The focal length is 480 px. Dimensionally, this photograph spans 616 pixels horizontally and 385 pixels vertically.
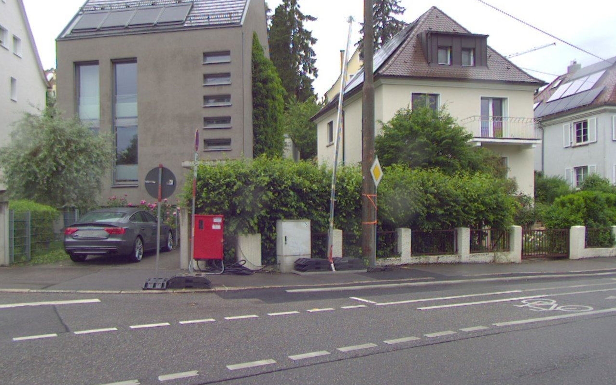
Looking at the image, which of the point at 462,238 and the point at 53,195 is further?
the point at 53,195

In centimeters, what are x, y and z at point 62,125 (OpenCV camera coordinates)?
(-767, -201, 1418)

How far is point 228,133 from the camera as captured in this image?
18271 mm

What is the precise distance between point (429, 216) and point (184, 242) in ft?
24.8

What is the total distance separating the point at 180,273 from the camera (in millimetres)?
8668

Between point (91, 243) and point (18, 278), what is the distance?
2.59 m

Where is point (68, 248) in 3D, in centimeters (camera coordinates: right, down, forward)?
(-599, 134, 1125)

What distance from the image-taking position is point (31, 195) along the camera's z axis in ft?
46.6

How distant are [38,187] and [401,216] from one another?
37.1 feet

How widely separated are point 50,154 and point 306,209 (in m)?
8.05

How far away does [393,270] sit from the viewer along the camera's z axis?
11.8 metres

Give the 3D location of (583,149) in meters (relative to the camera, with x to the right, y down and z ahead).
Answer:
(18.57, -2.78, 34.90)

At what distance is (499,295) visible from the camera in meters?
9.02

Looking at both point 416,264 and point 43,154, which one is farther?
point 43,154

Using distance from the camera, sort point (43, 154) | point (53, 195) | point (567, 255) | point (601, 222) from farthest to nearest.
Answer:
point (601, 222) → point (567, 255) → point (53, 195) → point (43, 154)

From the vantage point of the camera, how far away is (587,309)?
8.12m

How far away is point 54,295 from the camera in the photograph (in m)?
7.14

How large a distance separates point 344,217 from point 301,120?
94.3 ft

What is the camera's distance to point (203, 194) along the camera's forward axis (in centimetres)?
1125

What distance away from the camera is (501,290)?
9.61m

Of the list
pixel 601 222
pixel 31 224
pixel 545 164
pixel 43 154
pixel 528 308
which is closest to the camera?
pixel 528 308

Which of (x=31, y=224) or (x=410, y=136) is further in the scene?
(x=410, y=136)

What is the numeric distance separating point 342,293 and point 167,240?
796 centimetres
